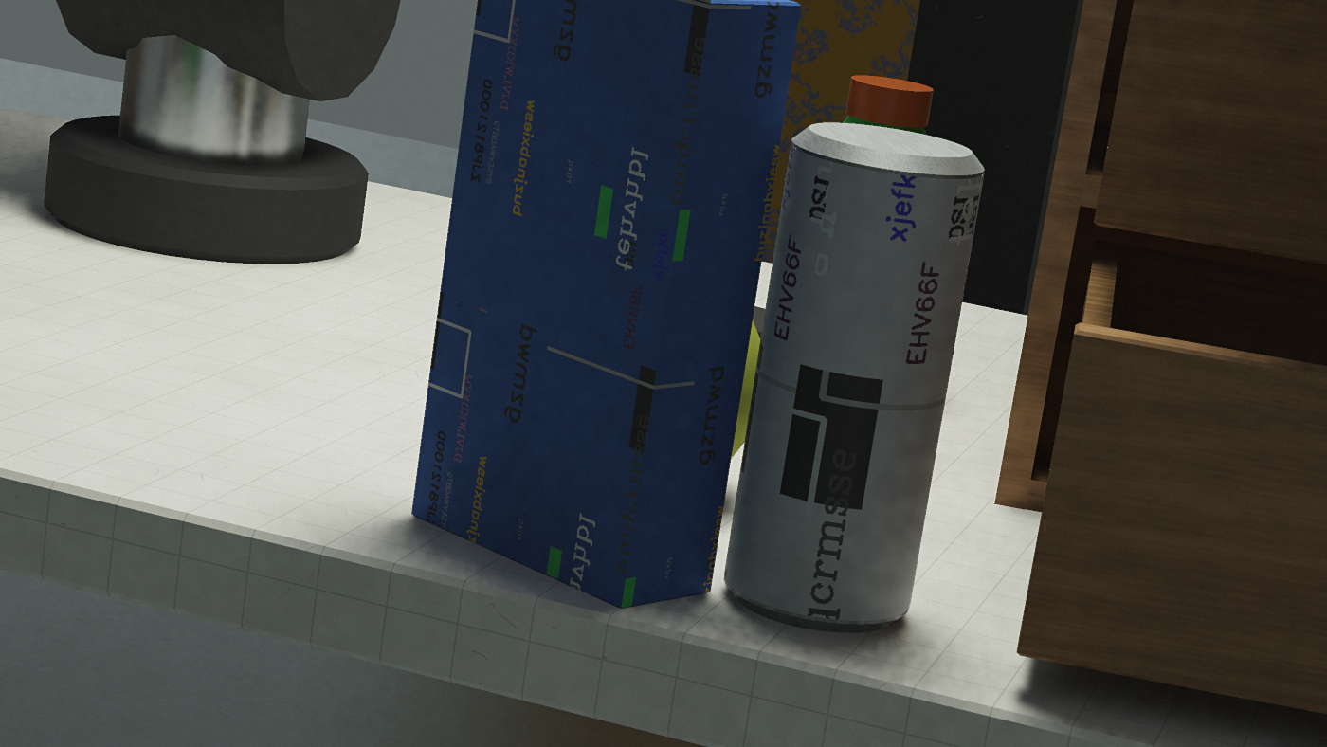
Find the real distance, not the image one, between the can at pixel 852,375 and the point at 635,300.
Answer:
6.2 cm.
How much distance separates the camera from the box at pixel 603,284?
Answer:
79.4 cm.
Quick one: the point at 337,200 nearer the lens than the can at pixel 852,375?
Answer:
No.
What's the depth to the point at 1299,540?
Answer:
75.4 cm.
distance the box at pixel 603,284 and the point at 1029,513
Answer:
22.4 cm.
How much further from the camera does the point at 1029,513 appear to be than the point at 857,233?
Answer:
18.1 cm.
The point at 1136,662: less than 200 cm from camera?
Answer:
Yes.
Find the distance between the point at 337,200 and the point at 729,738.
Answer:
44.5 cm.
